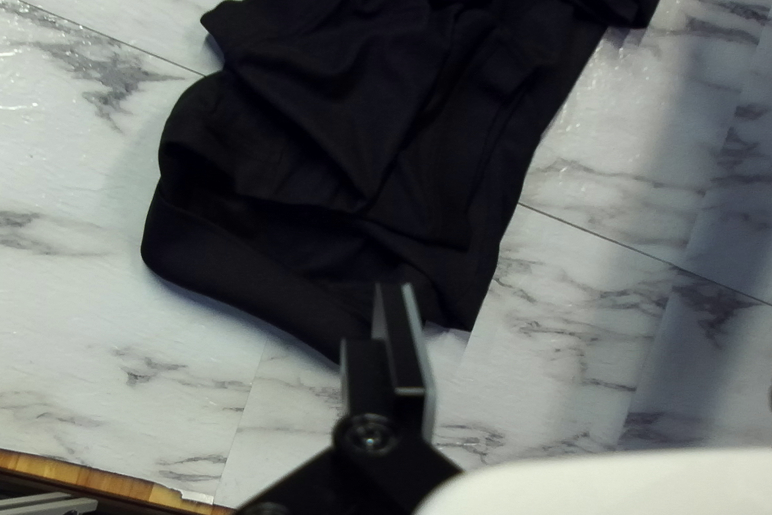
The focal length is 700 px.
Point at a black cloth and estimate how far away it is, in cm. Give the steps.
Position in the image: (405, 45)
Opposite edges: (215, 8), (529, 159)
Apparent size = √((529 − 215)² + (159 − 8)²) = 348 px
Real size ≈ 24.1 cm
Depth = focal length × real size / apparent size = 700 × 24.1 / 348 = 48.5 cm
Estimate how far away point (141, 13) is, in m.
0.440
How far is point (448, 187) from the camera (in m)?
0.491
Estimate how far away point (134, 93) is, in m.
0.444
